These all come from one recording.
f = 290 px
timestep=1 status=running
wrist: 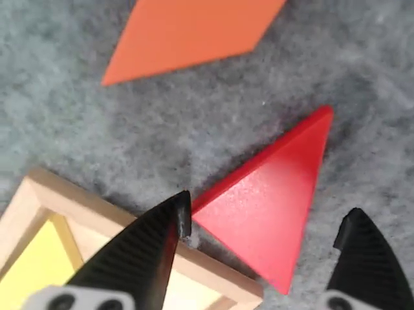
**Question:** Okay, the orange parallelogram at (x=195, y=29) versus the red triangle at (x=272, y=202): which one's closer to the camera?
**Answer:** orange parallelogram

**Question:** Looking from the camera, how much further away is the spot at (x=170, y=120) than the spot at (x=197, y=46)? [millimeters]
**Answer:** 24

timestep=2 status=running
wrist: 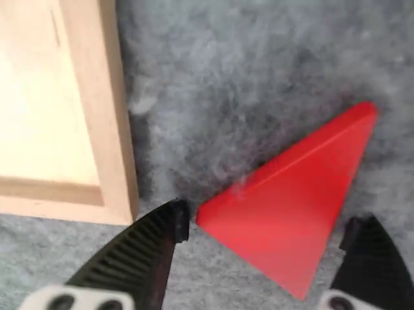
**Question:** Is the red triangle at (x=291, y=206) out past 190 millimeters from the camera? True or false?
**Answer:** False.

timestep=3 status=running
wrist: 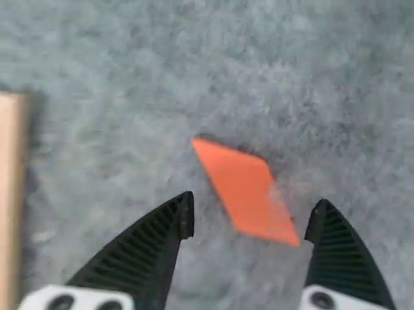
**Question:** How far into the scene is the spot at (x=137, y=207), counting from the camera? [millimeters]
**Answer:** 144

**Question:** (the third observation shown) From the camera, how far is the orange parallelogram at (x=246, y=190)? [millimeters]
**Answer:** 138

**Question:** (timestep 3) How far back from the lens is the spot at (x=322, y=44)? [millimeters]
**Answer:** 133

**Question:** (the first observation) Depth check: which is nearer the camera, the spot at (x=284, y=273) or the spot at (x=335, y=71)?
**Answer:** spot at (x=335, y=71)

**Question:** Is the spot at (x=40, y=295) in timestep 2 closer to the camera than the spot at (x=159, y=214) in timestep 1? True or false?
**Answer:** True.

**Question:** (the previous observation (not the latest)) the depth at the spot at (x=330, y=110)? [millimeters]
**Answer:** 92

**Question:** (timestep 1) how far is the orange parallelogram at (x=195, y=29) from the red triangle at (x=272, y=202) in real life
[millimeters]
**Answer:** 73

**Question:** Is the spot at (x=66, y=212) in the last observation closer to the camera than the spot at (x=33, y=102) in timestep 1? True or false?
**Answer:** False.

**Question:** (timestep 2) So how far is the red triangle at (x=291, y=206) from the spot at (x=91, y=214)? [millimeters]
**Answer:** 80

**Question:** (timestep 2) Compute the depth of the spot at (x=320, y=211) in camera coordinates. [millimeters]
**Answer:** 111

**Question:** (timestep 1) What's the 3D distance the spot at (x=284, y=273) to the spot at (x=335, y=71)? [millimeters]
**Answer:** 95

